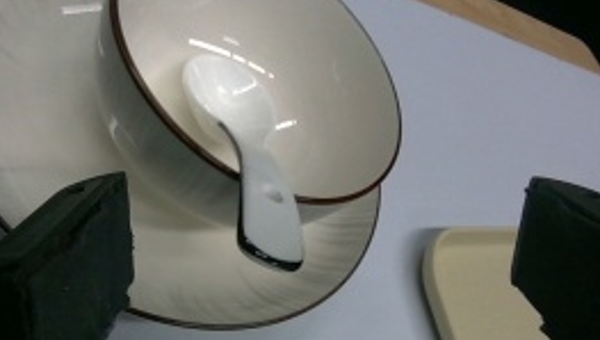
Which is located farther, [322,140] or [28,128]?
[322,140]

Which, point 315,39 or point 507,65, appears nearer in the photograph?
point 315,39

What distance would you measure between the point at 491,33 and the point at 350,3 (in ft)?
0.659

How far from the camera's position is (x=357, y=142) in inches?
7.73

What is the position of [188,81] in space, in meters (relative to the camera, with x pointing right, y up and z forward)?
(-0.044, 0.035, 0.195)

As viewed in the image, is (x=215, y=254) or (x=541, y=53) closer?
(x=215, y=254)

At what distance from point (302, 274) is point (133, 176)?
0.077 m

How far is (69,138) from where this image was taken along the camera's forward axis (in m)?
0.185

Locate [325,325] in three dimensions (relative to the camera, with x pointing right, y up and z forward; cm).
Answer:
(1.1, -6.8, 21.5)

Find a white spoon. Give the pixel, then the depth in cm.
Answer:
[256,181], 12.9 cm

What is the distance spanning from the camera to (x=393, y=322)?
239mm

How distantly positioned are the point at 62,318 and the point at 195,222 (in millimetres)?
125

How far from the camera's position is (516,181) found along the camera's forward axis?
0.379 meters

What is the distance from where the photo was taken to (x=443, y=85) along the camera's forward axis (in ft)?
1.267

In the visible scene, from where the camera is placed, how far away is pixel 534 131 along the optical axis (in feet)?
1.449

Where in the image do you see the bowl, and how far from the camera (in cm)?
(252,60), 21.3 cm

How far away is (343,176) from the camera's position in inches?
7.23

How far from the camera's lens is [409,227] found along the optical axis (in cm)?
28.2

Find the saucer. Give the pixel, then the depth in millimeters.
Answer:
(10, 60), 178 millimeters

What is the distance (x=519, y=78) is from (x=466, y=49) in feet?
0.243
